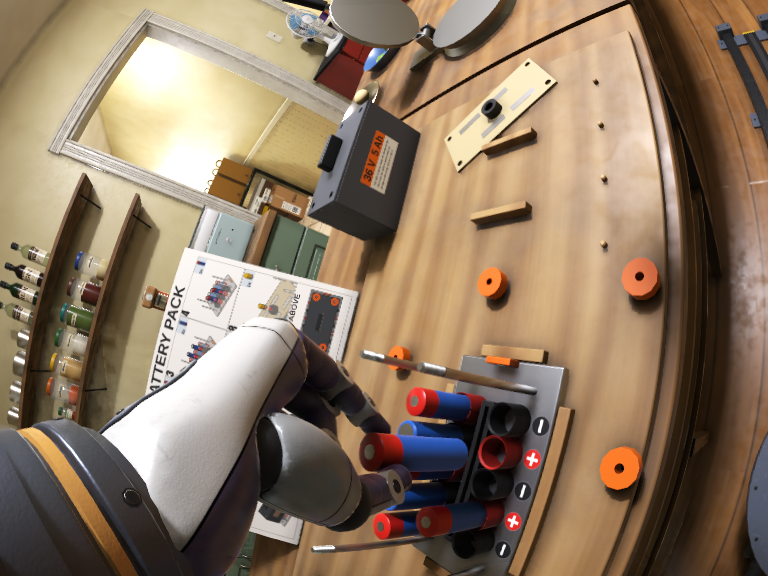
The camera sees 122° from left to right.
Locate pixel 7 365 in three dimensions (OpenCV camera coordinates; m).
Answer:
(-1.983, 0.408, 1.123)

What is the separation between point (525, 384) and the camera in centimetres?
25.2

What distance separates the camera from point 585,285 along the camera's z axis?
0.24 metres

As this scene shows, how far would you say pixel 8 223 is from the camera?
1.15 m

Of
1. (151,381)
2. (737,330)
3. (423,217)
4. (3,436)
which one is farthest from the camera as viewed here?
(737,330)

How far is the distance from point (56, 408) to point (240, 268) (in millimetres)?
1812

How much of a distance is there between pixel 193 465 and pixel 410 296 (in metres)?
0.37

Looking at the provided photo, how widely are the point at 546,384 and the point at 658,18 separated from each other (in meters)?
1.87

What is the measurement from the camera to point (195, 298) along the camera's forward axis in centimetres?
52.1

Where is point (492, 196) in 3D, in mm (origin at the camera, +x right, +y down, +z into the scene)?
(114, -96, 360)

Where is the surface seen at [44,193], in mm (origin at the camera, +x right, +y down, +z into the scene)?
(-1815, -505, 1275)

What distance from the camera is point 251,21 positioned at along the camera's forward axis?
1.93 m

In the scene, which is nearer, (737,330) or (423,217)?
(423,217)

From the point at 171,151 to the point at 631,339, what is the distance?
15.262ft

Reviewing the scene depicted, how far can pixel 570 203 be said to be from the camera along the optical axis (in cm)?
27.6

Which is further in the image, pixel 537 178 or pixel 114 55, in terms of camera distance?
pixel 114 55

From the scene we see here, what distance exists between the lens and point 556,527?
0.635 ft

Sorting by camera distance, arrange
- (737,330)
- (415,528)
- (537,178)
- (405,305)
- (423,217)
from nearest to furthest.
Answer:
(415,528) < (537,178) < (405,305) < (423,217) < (737,330)

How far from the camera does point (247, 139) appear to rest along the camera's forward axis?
310.6 cm

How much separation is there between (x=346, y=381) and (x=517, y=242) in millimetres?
220

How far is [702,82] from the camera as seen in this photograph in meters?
0.80

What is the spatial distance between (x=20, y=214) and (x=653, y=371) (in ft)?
7.79

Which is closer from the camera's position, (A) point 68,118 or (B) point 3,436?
(B) point 3,436
